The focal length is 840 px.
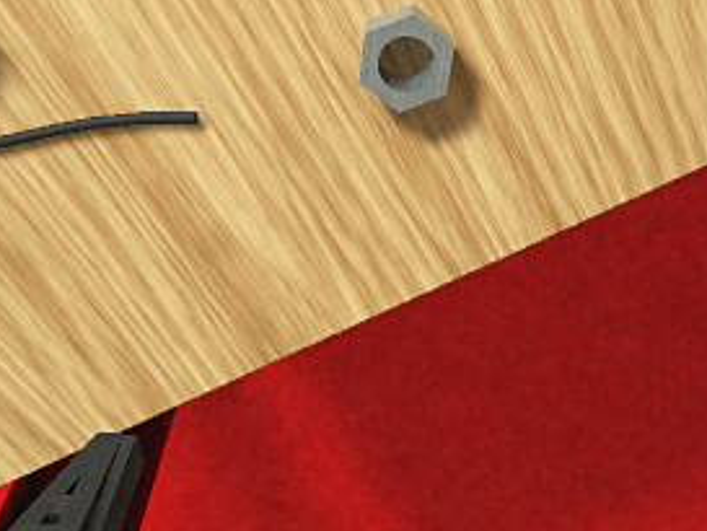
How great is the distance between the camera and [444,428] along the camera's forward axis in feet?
4.948

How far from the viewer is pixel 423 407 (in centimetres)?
148.5

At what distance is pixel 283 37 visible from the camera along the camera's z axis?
310mm

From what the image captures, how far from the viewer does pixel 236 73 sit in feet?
1.042

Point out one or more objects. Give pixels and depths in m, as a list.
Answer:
- nut (405, 86): 0.308 m
